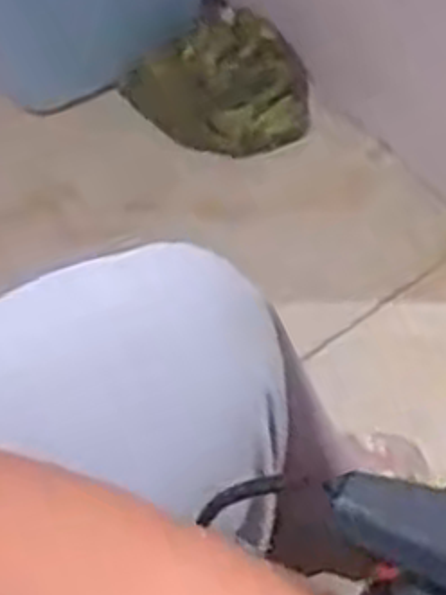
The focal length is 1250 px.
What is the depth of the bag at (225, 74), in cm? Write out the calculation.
Edge pixels: (160, 131), (288, 42)
Physical size: about 15.3 cm
Size in the image = sqrt((288 - 160)^2 + (131 - 42)^2) = 156 px
Depth = focal length * physical size / size in the image = 1250 * 15.3 / 156 = 122.6 cm
